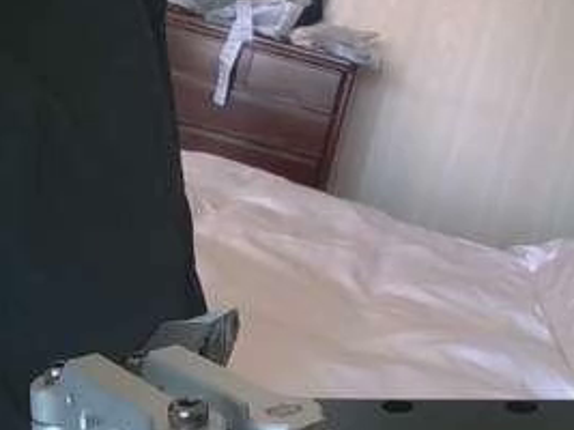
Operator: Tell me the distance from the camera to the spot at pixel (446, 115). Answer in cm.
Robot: around 371 cm
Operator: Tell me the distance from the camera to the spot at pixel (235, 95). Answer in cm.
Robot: around 332 cm
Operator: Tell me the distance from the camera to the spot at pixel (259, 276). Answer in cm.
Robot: around 113 cm
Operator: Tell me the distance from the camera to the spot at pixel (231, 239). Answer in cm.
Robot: around 128 cm
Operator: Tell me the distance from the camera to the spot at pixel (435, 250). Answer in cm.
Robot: around 164 cm
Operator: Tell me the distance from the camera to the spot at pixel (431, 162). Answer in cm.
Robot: around 376 cm
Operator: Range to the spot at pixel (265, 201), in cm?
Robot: around 162 cm
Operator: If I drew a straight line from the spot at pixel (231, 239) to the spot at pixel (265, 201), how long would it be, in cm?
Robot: around 35 cm
